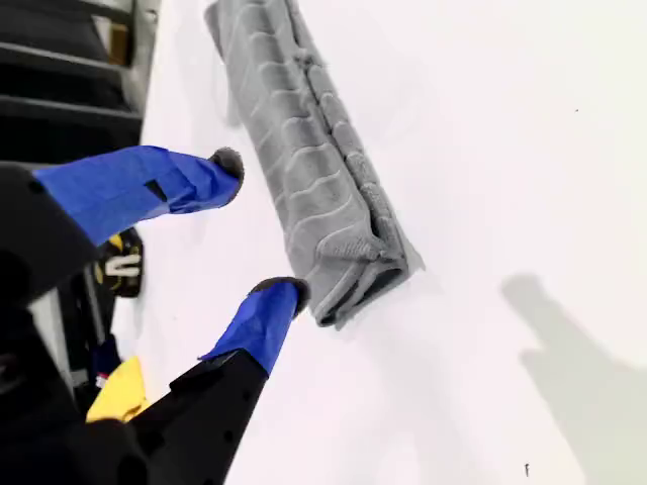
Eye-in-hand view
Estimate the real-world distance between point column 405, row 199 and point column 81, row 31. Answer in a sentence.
Measured point to point, point column 405, row 199 and point column 81, row 31 are 3.019 m apart.
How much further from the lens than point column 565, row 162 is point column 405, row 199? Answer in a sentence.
The camera's distance to point column 405, row 199 is greater than its distance to point column 565, row 162 by 0.073 m.
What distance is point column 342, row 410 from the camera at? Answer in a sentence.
Looking through the camera, point column 342, row 410 is about 0.323 m away.
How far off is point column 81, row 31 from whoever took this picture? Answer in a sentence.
From the lens, point column 81, row 31 is about 2.630 m away.
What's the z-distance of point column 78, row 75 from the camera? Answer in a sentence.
From the lens, point column 78, row 75 is about 2.627 m away.
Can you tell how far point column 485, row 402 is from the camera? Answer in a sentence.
From where the picture was taken, point column 485, row 402 is about 0.228 m away.
